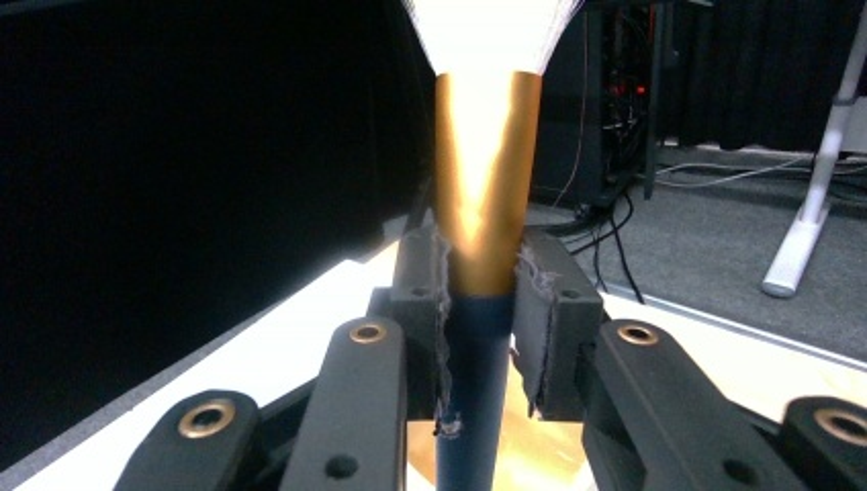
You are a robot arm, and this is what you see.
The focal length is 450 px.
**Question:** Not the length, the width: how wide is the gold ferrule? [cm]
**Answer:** about 1.9 cm

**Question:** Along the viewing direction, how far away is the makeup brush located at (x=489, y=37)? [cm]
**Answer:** about 8.1 cm

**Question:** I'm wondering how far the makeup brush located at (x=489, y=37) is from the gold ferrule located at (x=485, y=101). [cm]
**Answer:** about 1.1 cm

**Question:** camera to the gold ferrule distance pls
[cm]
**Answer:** about 8.4 cm

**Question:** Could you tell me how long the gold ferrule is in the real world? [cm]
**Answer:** about 4.4 cm

